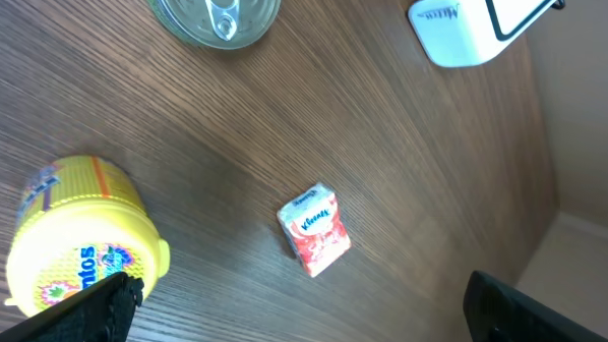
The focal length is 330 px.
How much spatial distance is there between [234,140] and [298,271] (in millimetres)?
160

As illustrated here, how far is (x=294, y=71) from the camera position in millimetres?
264

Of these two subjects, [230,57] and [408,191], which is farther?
[408,191]

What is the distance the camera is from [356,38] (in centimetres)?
29.0

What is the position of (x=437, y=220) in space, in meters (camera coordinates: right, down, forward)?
(0.194, 0.072, 0.479)

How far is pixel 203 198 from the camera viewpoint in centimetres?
25.1

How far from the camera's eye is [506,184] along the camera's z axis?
1.926ft

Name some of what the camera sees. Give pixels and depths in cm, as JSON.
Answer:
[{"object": "scanner", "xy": [473, 24], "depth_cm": 29.0}, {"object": "tub", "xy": [77, 247], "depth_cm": 12.2}]

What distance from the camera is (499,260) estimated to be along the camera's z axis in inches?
26.99

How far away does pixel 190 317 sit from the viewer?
277 mm

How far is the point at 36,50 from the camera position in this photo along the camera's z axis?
0.555 feet

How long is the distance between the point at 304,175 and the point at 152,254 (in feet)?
0.59

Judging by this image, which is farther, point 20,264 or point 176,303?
point 176,303

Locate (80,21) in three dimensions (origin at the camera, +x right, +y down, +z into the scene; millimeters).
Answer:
(-122, -81, 177)

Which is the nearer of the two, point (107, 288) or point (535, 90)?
point (107, 288)

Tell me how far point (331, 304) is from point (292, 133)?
22.3 cm

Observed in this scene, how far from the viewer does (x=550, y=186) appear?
2.402ft

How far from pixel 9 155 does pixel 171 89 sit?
0.309 ft
